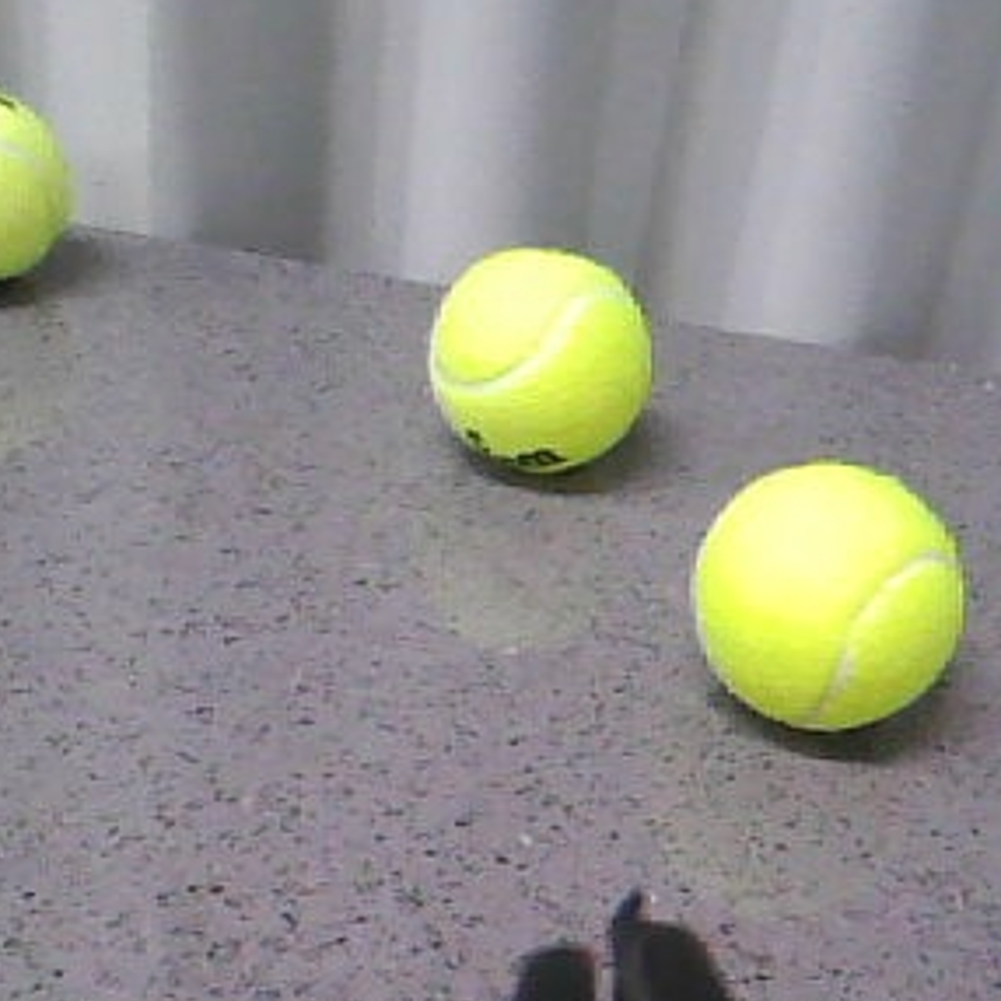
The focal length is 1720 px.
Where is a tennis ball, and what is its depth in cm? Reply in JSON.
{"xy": [831, 589], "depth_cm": 40.1}
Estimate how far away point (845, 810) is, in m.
0.41
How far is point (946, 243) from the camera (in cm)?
65.4
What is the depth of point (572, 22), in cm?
60.6
